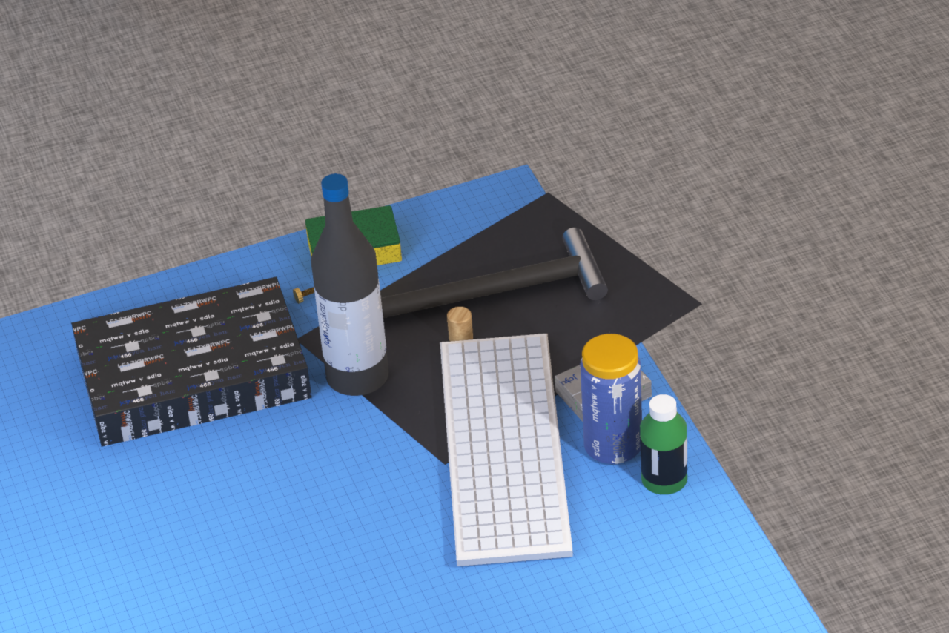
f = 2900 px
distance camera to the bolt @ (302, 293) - 11.7 feet
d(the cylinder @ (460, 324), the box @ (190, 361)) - 1.1 feet
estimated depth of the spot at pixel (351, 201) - 15.8 feet
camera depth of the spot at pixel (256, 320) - 11.4 feet
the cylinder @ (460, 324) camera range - 11.4 feet
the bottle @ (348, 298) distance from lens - 11.0 feet
